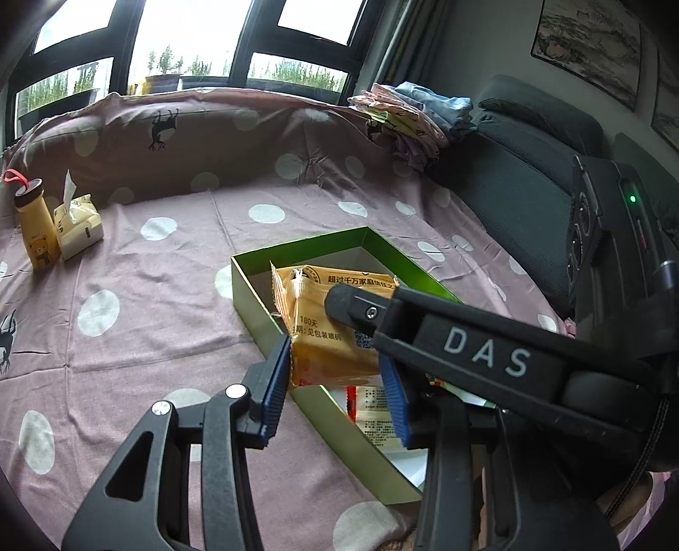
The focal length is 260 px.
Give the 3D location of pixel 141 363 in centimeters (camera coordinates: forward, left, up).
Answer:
(19.5, 20.2, -8.8)

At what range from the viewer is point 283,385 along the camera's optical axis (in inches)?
3.53

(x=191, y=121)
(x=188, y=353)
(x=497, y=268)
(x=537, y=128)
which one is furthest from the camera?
(x=537, y=128)

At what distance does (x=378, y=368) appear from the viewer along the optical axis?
11.8 cm

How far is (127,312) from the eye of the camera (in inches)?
9.00

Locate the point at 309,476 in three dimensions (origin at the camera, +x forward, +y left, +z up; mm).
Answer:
(166, 25, -164)

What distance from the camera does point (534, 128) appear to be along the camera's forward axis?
0.663 m

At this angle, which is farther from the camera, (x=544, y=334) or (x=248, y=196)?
(x=248, y=196)

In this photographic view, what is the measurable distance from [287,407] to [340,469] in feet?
0.245

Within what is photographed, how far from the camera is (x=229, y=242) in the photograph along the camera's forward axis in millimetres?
367

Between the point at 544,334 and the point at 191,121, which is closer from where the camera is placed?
the point at 544,334

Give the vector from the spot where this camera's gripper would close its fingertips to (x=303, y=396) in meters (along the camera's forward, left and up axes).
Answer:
(0.068, 0.031, -0.065)

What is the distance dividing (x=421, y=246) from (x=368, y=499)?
0.484 metres

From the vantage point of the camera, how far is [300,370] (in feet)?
0.367

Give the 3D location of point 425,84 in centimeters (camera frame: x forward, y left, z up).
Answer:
(111.9, -48.3, 109.1)

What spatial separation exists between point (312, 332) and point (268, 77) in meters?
1.417

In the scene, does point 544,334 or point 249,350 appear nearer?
point 544,334

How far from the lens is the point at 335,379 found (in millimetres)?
116

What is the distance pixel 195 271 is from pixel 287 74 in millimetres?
1293

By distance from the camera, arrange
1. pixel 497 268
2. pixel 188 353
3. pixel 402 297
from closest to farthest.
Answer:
1. pixel 402 297
2. pixel 188 353
3. pixel 497 268

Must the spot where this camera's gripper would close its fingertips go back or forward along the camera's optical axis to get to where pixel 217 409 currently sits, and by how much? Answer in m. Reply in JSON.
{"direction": "back", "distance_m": 0.067}

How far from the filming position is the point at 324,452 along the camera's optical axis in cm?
18.7

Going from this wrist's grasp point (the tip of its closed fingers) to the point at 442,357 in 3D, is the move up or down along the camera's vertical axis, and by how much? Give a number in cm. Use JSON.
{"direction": "up", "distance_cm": 1.8}

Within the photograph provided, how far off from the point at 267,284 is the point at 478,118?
1.081 m

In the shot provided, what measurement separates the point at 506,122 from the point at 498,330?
3.639 feet

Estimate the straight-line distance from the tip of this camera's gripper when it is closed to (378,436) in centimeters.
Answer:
12.5

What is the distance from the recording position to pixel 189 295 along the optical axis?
0.913 ft
